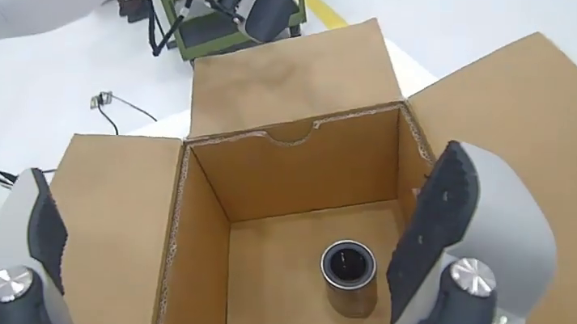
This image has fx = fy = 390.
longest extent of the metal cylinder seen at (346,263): 79 mm
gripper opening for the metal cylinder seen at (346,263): 47 mm
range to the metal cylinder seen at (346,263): 384 mm
